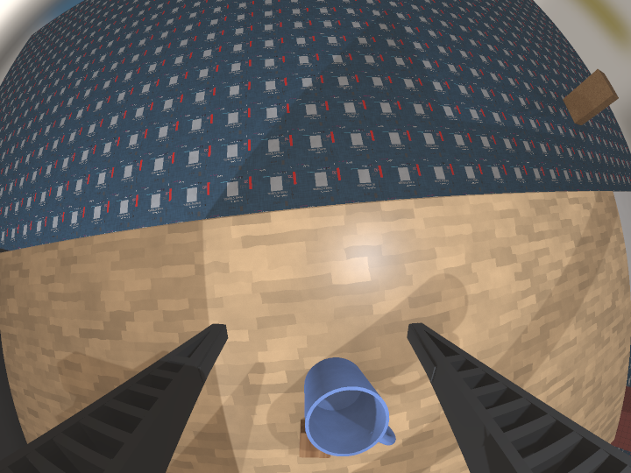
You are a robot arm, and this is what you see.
Okay, the mug near x=343, y=411 versus the spot at x=406, y=27: which one's closer to the camera?
mug near x=343, y=411

Depth check: is the spot at x=286, y=161 in front of the spot at x=492, y=325 from the camera's point of view? Answer yes or no.
No

I need to know which of the spot at x=544, y=145 and the spot at x=568, y=356 is farther from the camera.
spot at x=544, y=145

